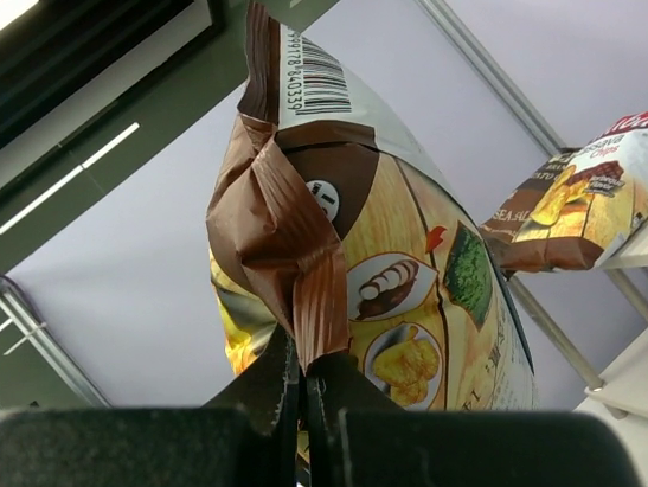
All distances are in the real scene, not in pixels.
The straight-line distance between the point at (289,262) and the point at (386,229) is 3.0 centimetres.
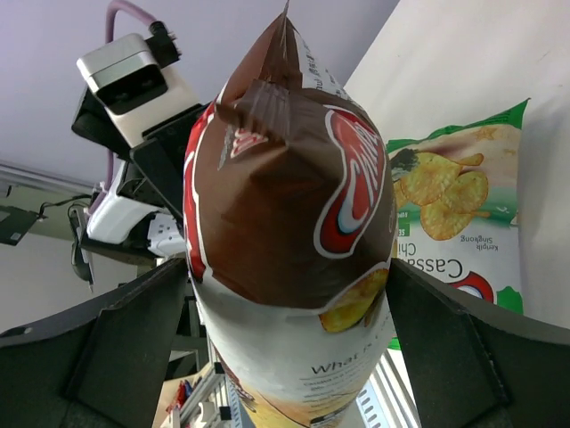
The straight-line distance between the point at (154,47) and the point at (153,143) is 6.0 centimetres.
